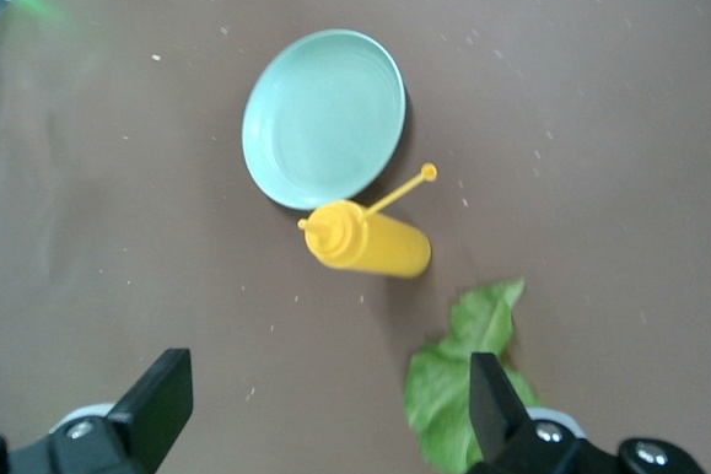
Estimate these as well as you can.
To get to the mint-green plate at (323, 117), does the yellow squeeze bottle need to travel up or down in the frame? Up.
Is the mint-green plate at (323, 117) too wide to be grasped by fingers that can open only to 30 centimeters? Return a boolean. False
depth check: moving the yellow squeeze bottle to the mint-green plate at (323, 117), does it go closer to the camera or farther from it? Farther.
